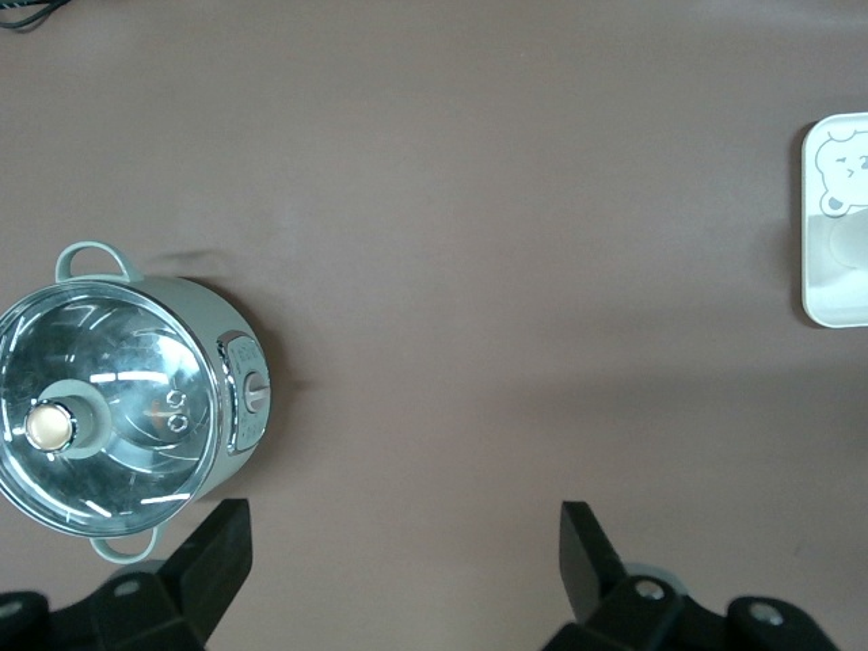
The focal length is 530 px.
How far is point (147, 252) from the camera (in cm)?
60.2
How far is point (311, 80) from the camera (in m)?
0.576
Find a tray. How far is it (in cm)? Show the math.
Position in the image: (833, 224)
Opposite edges: (834, 115), (834, 327)
Size in the image = 327 - 115 = 212 px
Actual size ≈ 22.1 cm
Distance from the camera = focal length · actual size / size in the image = 530 · 22.1 / 212 = 55.2 cm
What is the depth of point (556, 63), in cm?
56.0
